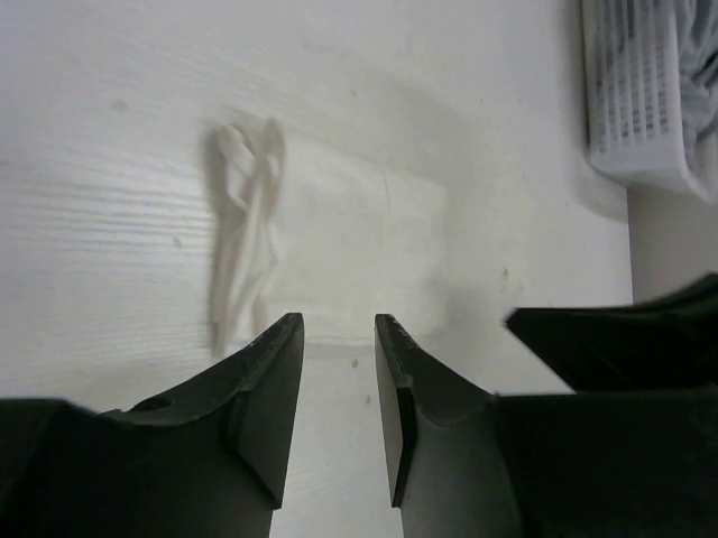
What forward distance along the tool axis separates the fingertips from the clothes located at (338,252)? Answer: Roughly 10 cm.
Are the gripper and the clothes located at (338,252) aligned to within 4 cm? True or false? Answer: False.
